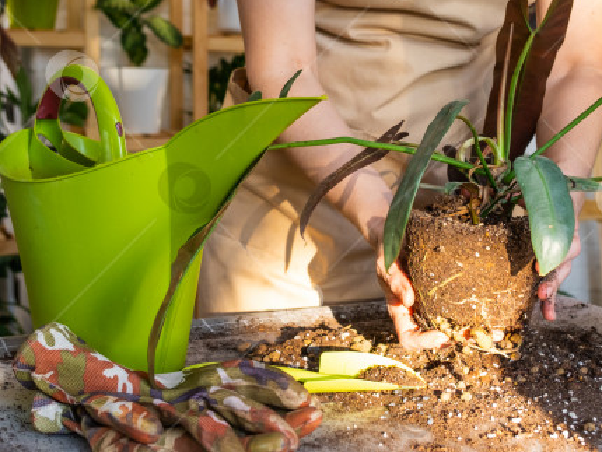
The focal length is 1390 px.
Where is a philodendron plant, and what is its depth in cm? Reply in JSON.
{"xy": [520, 115], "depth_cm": 120.5}
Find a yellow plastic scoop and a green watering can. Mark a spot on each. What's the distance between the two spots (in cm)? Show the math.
Yellow plastic scoop: at (347, 372), depth: about 110.7 cm
Green watering can: at (126, 216), depth: about 103.8 cm
Difference across the image: about 20.6 cm
Depth difference = 110.7 - 103.8 = 6.9 cm
Distance = sqrt(difference across the image^2 + depth difference^2) = sqrt(20.6^2 + 6.9^2) = 21.7 cm
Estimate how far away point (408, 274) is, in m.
1.188
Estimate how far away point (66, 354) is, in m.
1.006
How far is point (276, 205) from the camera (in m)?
1.532
